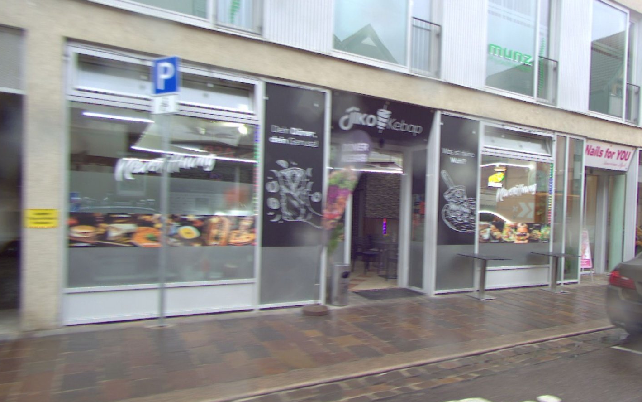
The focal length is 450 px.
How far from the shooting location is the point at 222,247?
6.18 meters

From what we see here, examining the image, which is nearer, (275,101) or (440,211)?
(275,101)

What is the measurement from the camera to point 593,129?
383 inches

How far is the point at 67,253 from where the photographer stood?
540cm

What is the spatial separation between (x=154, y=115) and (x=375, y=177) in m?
8.06

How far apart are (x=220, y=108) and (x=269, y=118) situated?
683 millimetres

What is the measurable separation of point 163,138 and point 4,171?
7586 millimetres

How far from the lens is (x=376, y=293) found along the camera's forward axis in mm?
7485

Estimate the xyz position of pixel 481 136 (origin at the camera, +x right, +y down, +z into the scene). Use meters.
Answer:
(3.06, -1.18, 8.31)

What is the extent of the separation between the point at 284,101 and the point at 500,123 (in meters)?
4.49

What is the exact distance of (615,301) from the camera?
16.6ft

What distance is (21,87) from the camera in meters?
5.19

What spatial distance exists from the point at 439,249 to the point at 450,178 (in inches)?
49.3

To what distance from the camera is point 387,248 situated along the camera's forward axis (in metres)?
9.79

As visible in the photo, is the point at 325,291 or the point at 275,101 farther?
the point at 325,291

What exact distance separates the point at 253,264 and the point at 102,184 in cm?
209

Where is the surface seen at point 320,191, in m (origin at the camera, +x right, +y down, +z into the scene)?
(0.00, -0.14, 6.77)

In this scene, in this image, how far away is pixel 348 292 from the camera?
7.50 metres

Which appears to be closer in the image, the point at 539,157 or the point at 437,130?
the point at 437,130

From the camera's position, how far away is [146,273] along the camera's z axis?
5773 mm

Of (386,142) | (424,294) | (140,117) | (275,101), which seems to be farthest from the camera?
(386,142)

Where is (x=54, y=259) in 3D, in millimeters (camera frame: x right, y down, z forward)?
(-2988, 645, 5298)

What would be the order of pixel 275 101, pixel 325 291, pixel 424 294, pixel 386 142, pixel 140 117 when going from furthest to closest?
pixel 386 142 → pixel 424 294 → pixel 325 291 → pixel 275 101 → pixel 140 117
